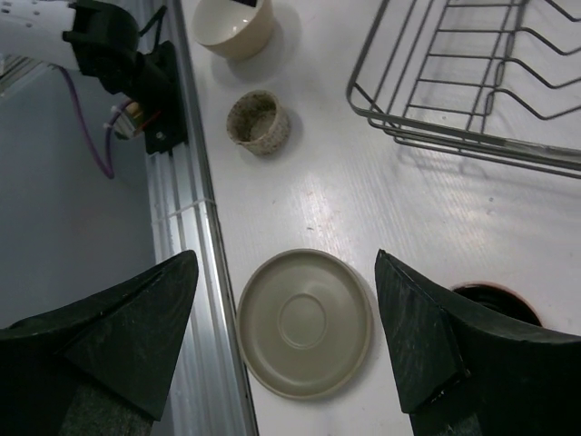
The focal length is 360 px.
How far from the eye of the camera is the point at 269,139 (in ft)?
1.364

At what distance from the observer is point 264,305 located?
1.251 feet

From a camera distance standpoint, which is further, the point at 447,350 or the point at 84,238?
the point at 84,238

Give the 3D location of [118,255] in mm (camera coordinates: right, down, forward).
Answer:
(-254, 56, 504)

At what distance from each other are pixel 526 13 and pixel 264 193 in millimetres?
332

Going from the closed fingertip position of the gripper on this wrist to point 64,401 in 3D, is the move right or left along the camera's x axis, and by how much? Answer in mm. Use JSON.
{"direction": "left", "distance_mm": 39}

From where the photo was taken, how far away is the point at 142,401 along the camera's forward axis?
98 mm

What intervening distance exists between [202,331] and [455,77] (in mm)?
391

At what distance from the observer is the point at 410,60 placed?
0.399m

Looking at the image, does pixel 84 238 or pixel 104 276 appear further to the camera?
pixel 84 238

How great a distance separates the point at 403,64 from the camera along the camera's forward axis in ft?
1.316

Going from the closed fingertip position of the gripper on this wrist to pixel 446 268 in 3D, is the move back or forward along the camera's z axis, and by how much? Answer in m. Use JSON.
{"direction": "forward", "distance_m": 0.175}

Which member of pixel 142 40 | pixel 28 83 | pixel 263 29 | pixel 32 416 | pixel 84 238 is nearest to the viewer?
pixel 32 416

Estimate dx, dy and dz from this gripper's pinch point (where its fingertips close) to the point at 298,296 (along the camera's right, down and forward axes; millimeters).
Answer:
(6, 65, 221)

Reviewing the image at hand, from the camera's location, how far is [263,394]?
0.362m

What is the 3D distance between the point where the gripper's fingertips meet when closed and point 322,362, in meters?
0.227

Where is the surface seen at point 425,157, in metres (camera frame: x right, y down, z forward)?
(0.130, -0.059, 0.362)

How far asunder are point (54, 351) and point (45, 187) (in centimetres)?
70.0

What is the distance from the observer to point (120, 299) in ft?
0.302

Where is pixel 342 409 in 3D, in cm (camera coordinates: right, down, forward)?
(4.2, 17.8, 32.7)

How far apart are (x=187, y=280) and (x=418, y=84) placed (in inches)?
13.71

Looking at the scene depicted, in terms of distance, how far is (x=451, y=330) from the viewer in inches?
2.95

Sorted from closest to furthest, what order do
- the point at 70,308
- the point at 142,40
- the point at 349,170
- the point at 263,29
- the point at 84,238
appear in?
the point at 70,308 < the point at 349,170 < the point at 263,29 < the point at 84,238 < the point at 142,40

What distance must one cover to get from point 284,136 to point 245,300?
19.6cm

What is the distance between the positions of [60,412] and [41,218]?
2.200 feet

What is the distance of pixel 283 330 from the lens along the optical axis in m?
0.366

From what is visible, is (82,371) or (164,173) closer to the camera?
(82,371)
